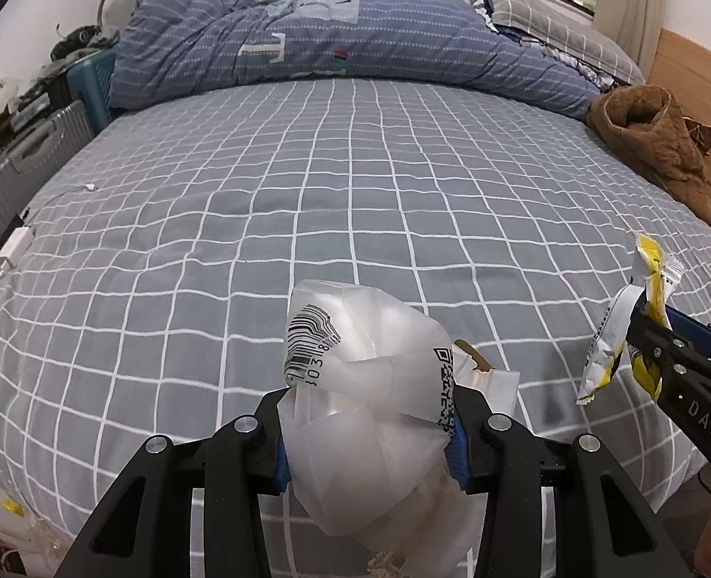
which one closer to camera, the crumpled translucent white plastic bag located at 368,394 or the grey checked bedsheet located at 349,203? Answer in JSON.
Answer: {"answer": "crumpled translucent white plastic bag"}
I want to know how far point 632,224 is from the camera. I need it in centimetres. Answer in JSON.
Answer: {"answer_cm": 32}
I need the depth offset of the blue striped duvet located at 323,45 relative to the wrapper located at 622,328, please. I need it in centimetres. Answer in JSON.
Answer: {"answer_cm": 48}
please estimate depth for point 237,70
I need it in centimetres. Answer in JSON.
Answer: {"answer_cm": 64}
Can you tell me whether point 354,63 or point 318,104 is closer to the camera? Answer in JSON.
Answer: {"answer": "point 318,104"}
Could you estimate how far point 461,63 is from the camera? I need it in centimetres. Answer in JSON.
Answer: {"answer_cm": 62}
I need to know which is nearer the camera, point 295,277 or point 505,216. Answer in JSON.
Answer: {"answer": "point 295,277"}
